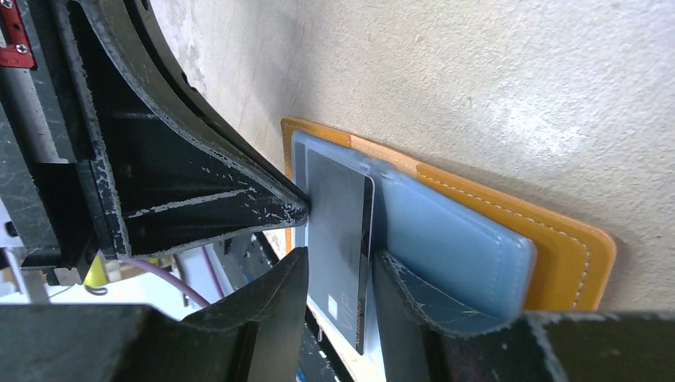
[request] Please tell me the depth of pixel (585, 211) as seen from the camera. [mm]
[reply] 82
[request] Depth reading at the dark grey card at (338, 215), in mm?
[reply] 154
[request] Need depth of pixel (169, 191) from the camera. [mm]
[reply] 141
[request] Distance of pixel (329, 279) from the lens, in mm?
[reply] 175
